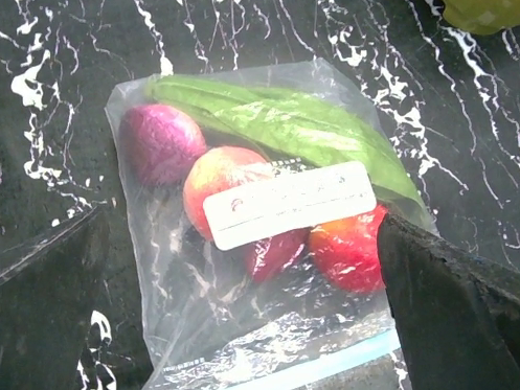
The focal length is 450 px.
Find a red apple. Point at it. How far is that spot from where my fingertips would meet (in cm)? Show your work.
Where the fingertips would meet: pixel (241, 217), depth: about 14.9 cm
Red apple: pixel (342, 245), depth: about 32.5 cm
Ahead = object depth - fingertip depth = 32.5 - 14.9 = 17.6 cm
Right of the fingertips: about 7.1 cm
Down from the fingertips: about 4.2 cm
Total distance = sqrt(ahead^2 + right^2 + down^2) = sqrt(17.6^2 + 7.1^2 + 4.2^2) = 19.4 cm
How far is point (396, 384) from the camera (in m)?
0.382
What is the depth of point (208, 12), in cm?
45.4
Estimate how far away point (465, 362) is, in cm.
8.8
